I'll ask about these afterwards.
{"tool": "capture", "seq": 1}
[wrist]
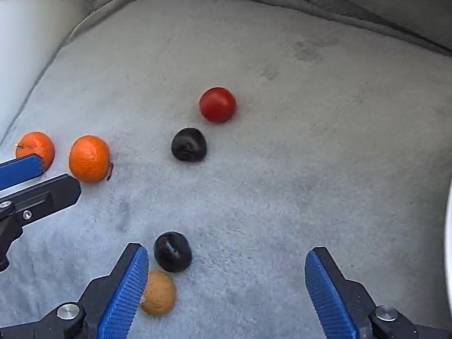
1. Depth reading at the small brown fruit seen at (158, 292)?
I'd say 16.6 centimetres.
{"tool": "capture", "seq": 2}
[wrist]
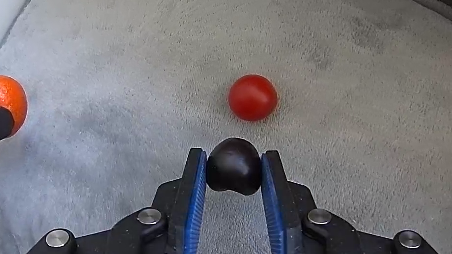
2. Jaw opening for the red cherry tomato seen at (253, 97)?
roughly 2.6 centimetres
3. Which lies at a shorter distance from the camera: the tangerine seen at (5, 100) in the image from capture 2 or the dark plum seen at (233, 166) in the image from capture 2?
The dark plum is in front.
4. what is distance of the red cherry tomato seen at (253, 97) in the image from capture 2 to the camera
I'd estimate 15.2 centimetres.
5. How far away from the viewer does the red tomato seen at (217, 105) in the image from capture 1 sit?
Roughly 20.4 centimetres.
